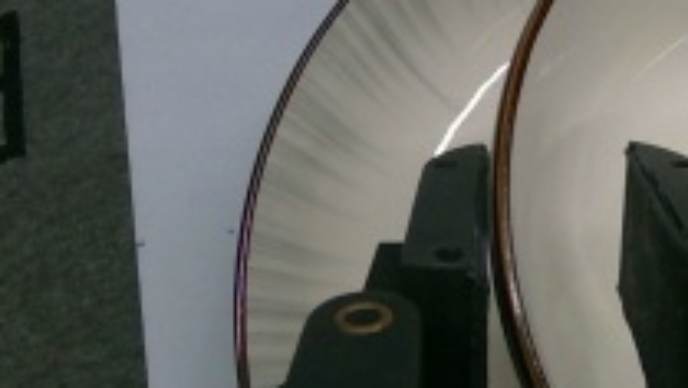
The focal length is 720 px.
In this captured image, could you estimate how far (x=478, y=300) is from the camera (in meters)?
0.074

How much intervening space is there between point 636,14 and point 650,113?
2.2 centimetres

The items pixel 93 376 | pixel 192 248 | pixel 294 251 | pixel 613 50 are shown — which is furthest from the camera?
pixel 93 376

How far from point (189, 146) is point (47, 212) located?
2.288 ft

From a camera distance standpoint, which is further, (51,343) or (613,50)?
(51,343)

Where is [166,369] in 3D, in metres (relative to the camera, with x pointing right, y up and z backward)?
(-0.034, -0.034, -0.151)

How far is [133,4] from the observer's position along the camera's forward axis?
0.181 meters

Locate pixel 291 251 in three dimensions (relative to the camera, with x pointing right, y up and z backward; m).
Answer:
(-0.009, -0.010, -0.131)

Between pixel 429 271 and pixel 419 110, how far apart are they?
0.079 metres

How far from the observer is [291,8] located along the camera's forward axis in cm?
17.4

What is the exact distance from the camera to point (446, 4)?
0.475ft

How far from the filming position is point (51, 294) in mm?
782

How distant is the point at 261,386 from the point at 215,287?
0.150ft

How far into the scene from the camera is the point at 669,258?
75 mm

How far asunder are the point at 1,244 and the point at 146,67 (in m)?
0.701

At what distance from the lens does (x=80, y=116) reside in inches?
33.06

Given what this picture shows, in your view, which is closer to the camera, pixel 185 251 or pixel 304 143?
pixel 304 143

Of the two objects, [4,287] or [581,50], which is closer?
[581,50]

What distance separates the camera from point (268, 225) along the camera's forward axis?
0.128 m

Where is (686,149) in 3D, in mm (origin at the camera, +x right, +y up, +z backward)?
(66, 8, -129)

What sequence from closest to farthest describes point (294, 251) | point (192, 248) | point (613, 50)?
point (613, 50) < point (294, 251) < point (192, 248)

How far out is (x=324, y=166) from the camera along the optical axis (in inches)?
5.37
